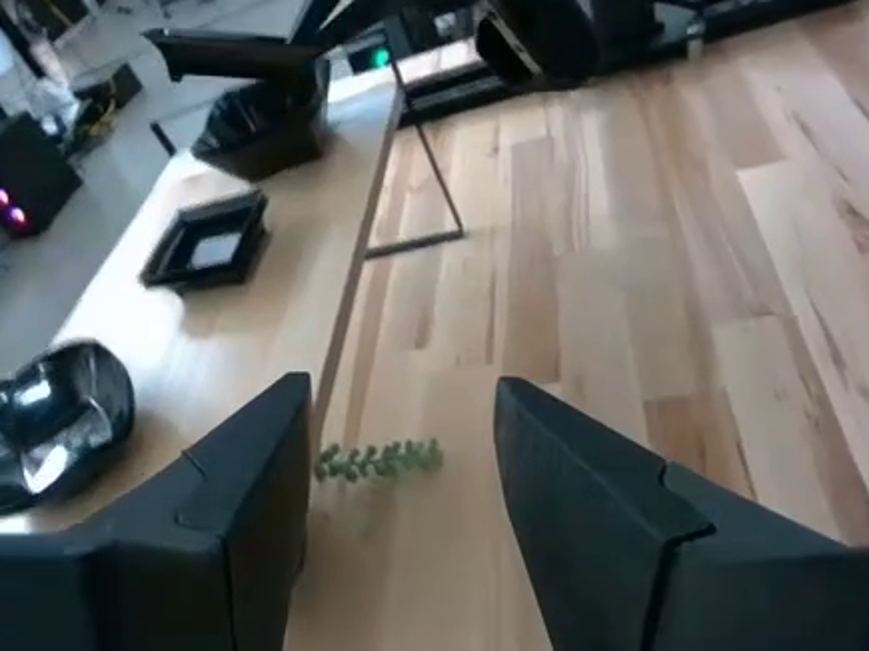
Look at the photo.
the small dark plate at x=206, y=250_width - 65 millimetres
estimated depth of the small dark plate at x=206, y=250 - 365 millimetres
